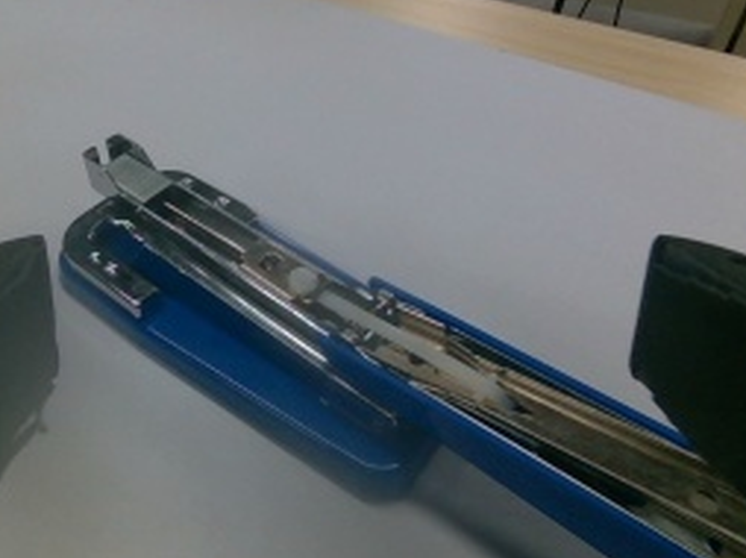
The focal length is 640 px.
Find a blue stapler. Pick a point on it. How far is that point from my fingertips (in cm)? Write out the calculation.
Where the fingertips would meet: at (334, 256), depth ≈ 11.2 cm
Blue stapler: at (365, 377), depth ≈ 14.9 cm
Forward = object depth - fingertip depth = 14.9 - 11.2 = 3.7 cm
Right of the fingertips ≈ 1.0 cm
Down from the fingertips ≈ 3.0 cm
Distance = sqrt(forward^2 + right^2 + down^2) = sqrt(3.7^2 + 1.0^2 + 3.0^2) = 4.9 cm
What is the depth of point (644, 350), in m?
0.090
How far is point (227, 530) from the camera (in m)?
0.151
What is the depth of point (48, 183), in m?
0.253
